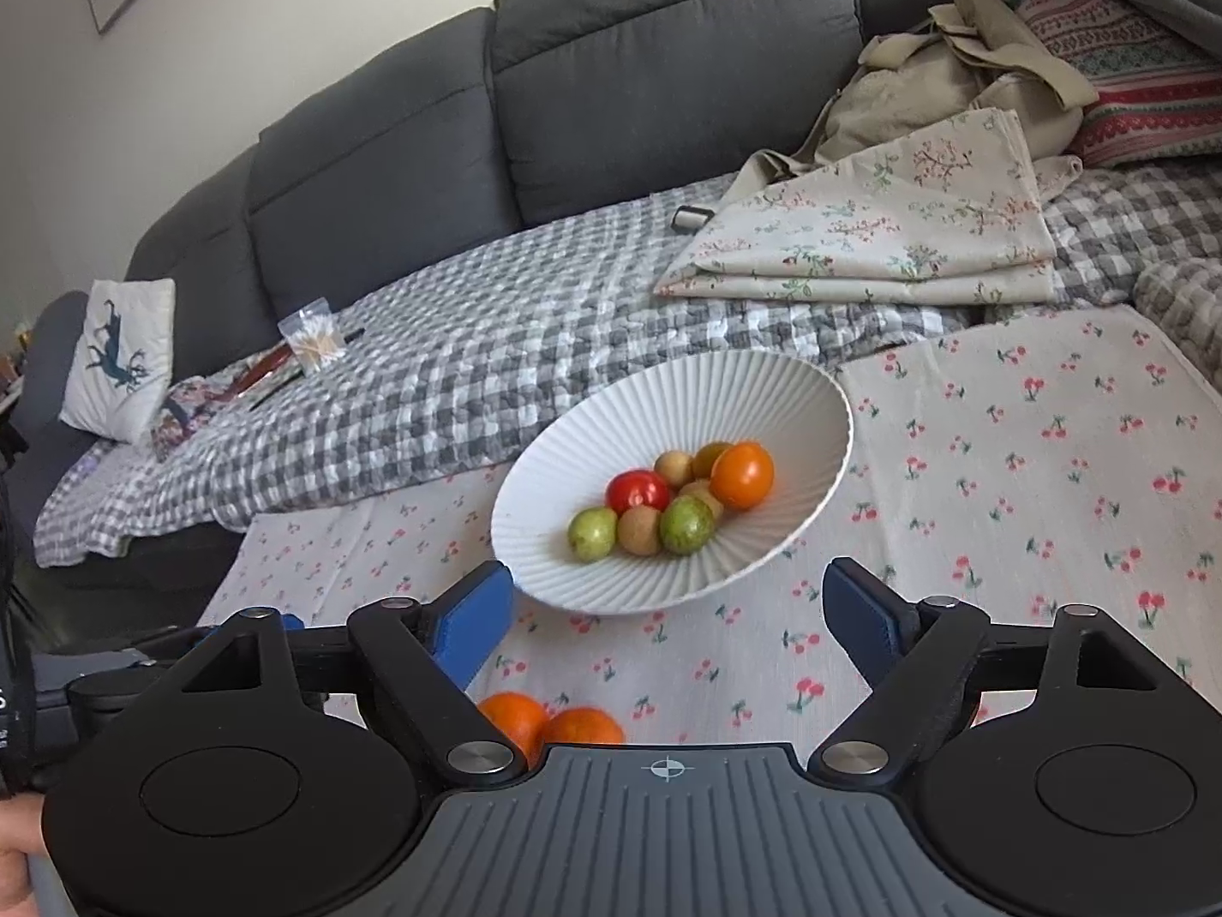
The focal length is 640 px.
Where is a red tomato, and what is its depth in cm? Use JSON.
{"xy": [637, 488], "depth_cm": 36.0}
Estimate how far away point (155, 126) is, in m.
1.13
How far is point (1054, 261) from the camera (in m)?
0.39
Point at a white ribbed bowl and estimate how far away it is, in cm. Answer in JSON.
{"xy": [780, 402], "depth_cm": 38.6}
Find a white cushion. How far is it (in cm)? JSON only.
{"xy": [122, 356], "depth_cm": 102.9}
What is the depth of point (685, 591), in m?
0.28
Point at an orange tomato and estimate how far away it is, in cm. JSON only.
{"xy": [742, 476], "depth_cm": 33.4}
